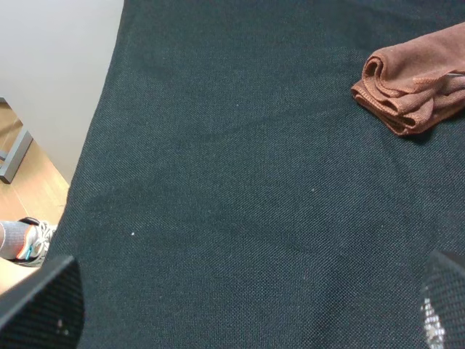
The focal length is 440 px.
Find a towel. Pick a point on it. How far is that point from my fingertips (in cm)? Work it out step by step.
Where the fingertips would meet: pixel (248, 284), depth ≈ 12.4 cm
Towel: pixel (411, 88), depth ≈ 41.2 cm
Forward = object depth - fingertip depth = 41.2 - 12.4 = 28.8 cm
Right of the fingertips ≈ 15.9 cm
Down from the fingertips ≈ -11.2 cm
Total distance = √(forward² + right² + down²) = √(28.8² + 15.9² + (-11.2)²) = 34.8 cm
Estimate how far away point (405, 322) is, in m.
0.337
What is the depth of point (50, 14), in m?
0.804
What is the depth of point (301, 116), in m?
0.451
